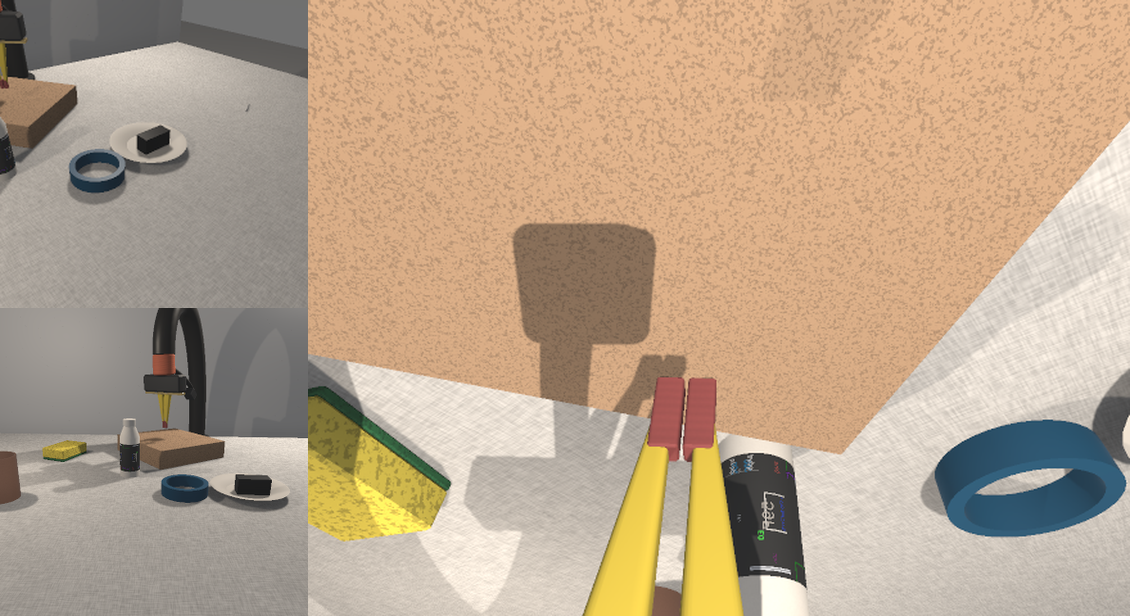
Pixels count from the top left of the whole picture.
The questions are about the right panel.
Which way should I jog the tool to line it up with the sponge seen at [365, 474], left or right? left
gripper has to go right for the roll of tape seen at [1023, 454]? yes
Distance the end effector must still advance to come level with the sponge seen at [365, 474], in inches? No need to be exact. 2 inches
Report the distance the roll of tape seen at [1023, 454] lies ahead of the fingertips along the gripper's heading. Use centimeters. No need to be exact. 6 centimeters
